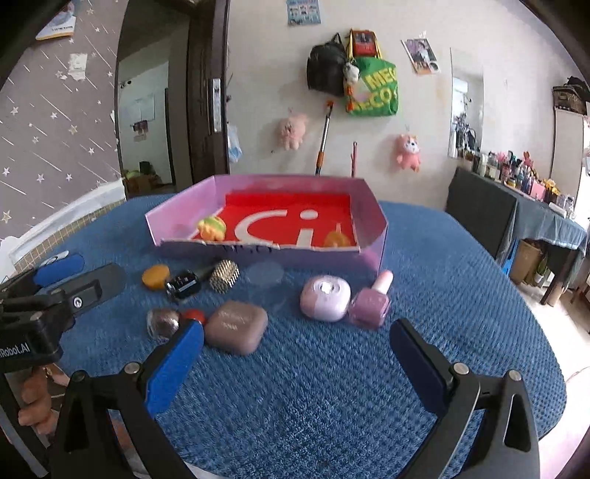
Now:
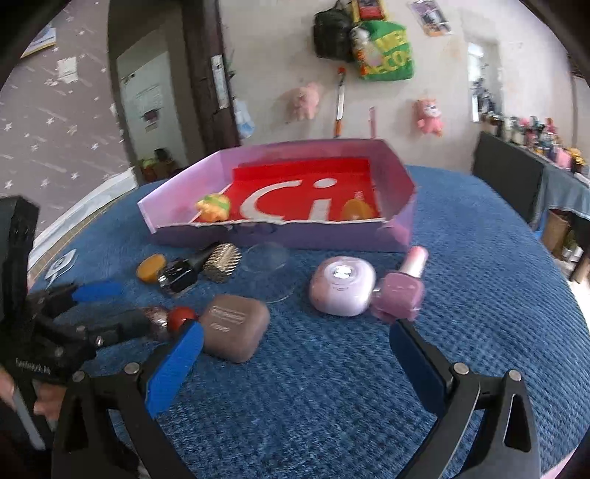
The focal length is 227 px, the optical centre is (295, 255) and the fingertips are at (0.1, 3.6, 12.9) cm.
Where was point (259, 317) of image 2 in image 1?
[261, 320]
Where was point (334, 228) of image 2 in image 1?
[320, 252]
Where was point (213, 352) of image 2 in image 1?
[221, 346]
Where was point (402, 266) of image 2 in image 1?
[373, 285]
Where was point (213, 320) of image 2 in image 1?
[223, 321]
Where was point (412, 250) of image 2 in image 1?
[382, 273]
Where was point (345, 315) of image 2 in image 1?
[328, 320]
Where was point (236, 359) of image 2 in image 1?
[242, 352]
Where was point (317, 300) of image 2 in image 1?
[306, 308]
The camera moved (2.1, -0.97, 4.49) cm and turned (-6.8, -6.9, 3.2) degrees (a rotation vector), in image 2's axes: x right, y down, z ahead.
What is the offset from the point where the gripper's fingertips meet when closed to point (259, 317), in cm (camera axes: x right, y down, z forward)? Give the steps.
Match in image 1: (261, 320)
Lens distortion: small
Without the rotation = (261, 320) rotated by (6.8, 6.9, -3.2) degrees = (292, 292)
Shift in x = 292 - 259 = 33 px
Pixels from centre = 292 - 295 = -3 px
Depth = (focal length × move right - pixels from centre × move ahead) / shift = (227 × 2.1 - (-3) × 4.49) / 33 = (476.7 - (-13.47)) / 33 = 490.17 / 33 = 14.9 cm
Right of the camera ≈ -2.4 cm
Down from the camera ≈ 4.2 cm
From the fingertips = (right, down, depth) - fingertips = (-2.4, 4.2, 14.9) - (0.1, 3.6, 12.9) = (-2.5, 0.6, 2.0) cm
Is that point where the fingertips would close? no
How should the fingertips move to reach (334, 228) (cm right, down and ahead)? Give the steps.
Match in image 1: (320, 252)
Lens distortion: too large to triangulate
Depth by eye ≈ 19.5 cm
Right of the camera = (x - centre x) × depth / focal length = (334 - 295) × 19.5 / 227 = 3.4 cm
Down from the camera = (y - centre y) × depth / focal length = (228 - 255) × 19.5 / 227 = -2.3 cm
From the fingertips = (right, down, depth) - fingertips = (3.4, -2.3, 19.5) - (0.1, 3.6, 12.9) = (3.3, -5.9, 6.6) cm
Is that point where the fingertips would close? no
